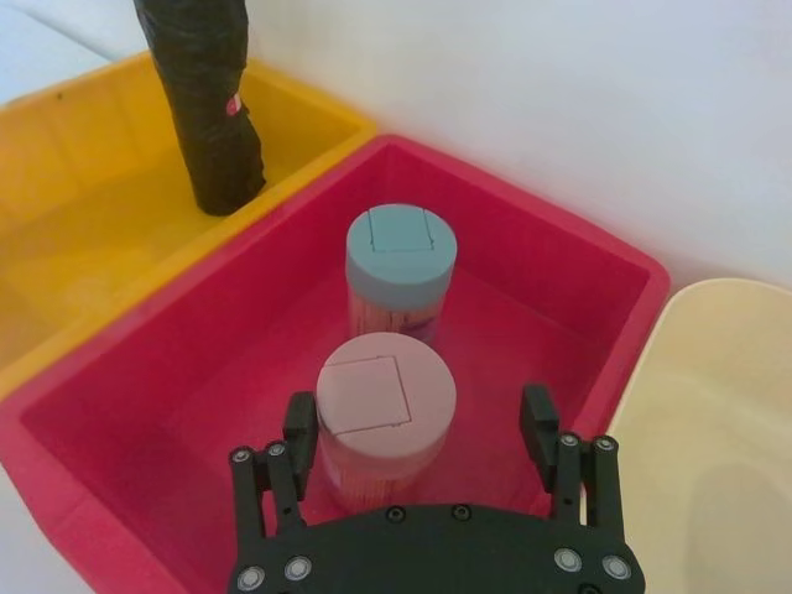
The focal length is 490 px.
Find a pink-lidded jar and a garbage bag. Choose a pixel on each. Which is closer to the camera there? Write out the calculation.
Pink-lidded jar: pixel (386, 390), depth: about 17.0 cm
Garbage bag: pixel (196, 37), depth: about 22.6 cm
Compare the depths: 17.0 < 22.6
Answer: pink-lidded jar
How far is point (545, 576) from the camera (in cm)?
9.4
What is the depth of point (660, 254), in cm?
26.5
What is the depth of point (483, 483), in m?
0.231
